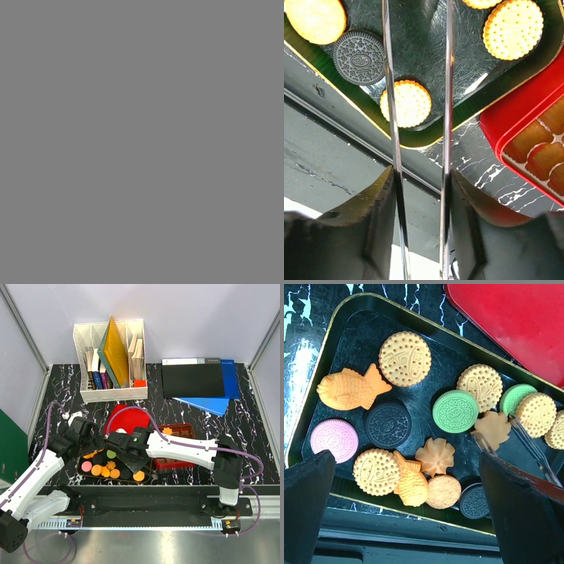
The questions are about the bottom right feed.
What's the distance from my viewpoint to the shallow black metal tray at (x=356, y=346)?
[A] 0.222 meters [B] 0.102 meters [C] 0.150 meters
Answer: A
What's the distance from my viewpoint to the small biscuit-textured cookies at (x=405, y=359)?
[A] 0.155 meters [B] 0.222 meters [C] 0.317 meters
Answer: B
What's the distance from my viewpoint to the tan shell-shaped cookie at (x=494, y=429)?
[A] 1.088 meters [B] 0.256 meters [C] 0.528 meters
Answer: B
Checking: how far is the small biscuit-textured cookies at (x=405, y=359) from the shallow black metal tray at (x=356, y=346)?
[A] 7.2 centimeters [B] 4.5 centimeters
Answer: B
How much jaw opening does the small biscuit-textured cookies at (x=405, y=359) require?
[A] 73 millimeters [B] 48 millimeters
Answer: B
